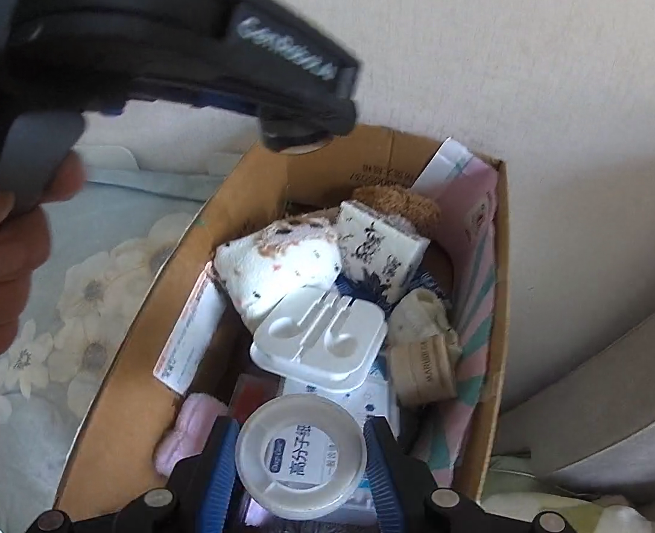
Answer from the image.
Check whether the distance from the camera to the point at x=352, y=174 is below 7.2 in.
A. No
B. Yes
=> A
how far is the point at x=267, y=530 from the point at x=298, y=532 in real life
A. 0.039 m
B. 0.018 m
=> B
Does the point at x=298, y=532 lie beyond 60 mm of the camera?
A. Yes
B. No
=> A
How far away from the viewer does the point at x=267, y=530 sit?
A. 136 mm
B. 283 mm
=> A
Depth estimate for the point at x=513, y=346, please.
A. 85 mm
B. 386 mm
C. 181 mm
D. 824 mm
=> B
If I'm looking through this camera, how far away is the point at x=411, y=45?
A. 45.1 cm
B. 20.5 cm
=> B
